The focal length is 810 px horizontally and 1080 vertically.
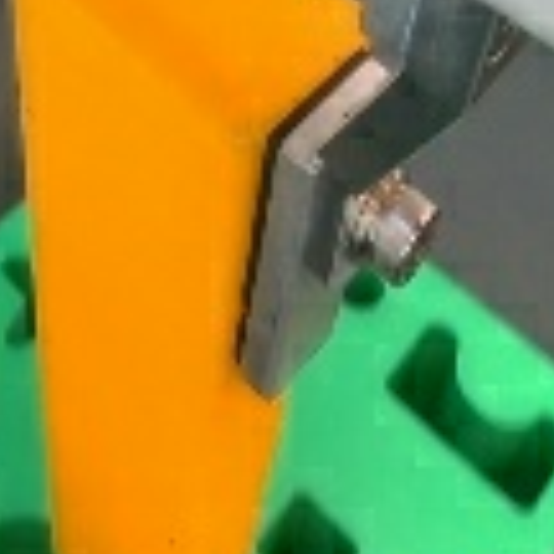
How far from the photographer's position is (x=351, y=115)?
0.11 metres

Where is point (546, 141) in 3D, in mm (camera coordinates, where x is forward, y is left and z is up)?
(501, -148, 56)

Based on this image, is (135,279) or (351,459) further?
(351,459)

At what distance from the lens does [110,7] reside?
0.12 m

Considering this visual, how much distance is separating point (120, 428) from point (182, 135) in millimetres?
67

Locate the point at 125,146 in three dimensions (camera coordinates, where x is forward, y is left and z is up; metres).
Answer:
(0.128, 0.024, 0.016)

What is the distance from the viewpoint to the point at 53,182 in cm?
14.6

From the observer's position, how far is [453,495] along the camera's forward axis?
30.1cm

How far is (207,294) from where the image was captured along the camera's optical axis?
0.13 metres

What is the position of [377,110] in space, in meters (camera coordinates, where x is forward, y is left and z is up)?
(0.113, -0.013, 0.016)

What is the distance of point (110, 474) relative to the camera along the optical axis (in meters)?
0.18

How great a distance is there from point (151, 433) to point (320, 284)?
0.05m

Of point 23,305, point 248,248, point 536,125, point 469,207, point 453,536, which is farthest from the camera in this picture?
point 536,125

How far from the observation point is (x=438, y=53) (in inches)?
4.14

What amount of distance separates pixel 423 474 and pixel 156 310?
7.27 inches

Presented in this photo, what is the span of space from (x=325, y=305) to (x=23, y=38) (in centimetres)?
6.1

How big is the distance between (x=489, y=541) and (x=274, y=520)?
74 millimetres

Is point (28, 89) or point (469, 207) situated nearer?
point (28, 89)

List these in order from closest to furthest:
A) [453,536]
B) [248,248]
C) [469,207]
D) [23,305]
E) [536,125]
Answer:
[248,248] → [453,536] → [23,305] → [469,207] → [536,125]

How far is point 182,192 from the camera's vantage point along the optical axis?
12.4 centimetres

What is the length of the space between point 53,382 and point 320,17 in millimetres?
91

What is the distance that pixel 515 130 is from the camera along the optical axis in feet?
1.65

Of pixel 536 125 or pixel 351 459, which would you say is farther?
pixel 536 125
